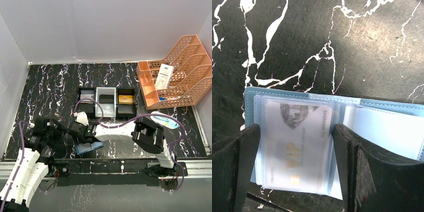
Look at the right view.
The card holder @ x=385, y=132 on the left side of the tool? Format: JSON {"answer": false}
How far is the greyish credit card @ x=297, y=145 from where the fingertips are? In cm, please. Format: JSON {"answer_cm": 1.9}
